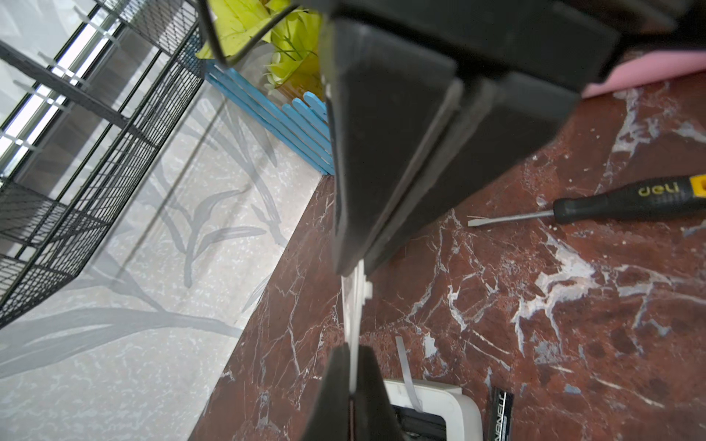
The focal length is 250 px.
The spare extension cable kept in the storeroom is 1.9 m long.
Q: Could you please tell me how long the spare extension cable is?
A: The spare extension cable is 1.9 m long.
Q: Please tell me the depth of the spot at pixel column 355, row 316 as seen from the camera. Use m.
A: Roughly 0.086 m.
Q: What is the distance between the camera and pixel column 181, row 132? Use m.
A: Roughly 0.435 m.
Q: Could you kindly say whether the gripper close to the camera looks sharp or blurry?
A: The gripper close to the camera looks blurry.
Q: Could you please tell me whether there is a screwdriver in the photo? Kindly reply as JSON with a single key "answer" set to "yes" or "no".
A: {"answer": "yes"}
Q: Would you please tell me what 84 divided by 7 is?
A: It is 12.
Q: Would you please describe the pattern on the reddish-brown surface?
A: It has a marble-like pattern with pale, irregular veins and patches.
